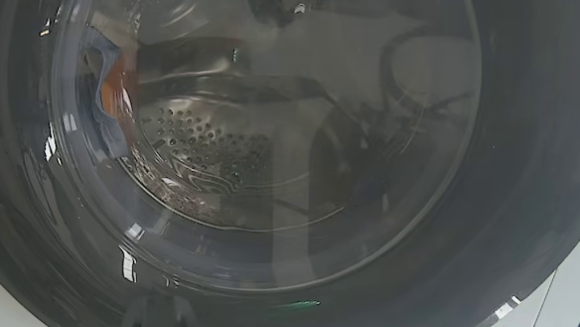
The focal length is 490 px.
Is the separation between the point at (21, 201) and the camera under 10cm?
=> no
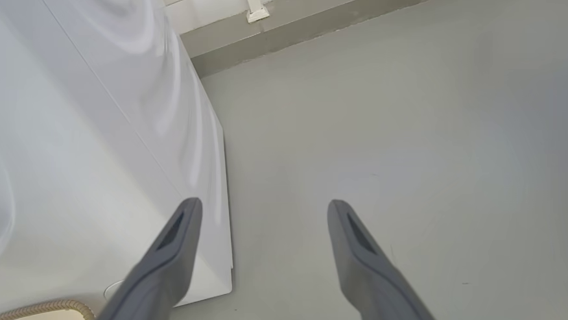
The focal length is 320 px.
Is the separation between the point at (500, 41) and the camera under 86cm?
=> yes
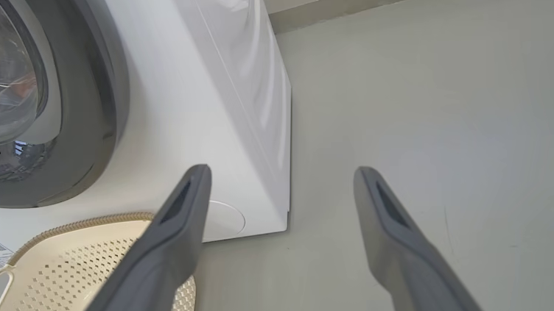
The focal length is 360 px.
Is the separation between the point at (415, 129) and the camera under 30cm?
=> no
